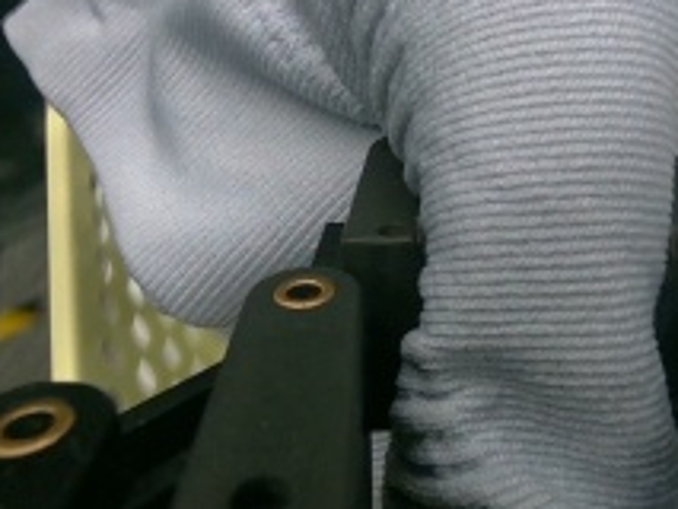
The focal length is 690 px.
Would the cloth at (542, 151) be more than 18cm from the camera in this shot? Nope
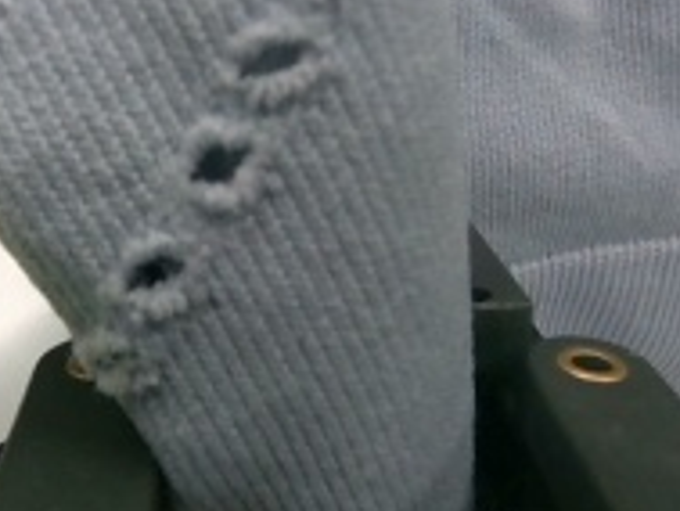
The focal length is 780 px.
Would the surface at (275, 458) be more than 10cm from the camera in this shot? Nope
